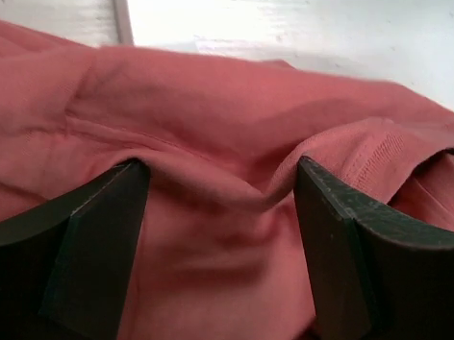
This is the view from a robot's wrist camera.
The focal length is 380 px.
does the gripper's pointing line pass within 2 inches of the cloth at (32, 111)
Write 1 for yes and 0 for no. 0
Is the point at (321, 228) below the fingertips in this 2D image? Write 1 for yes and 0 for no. 1
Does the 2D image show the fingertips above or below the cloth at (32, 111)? below
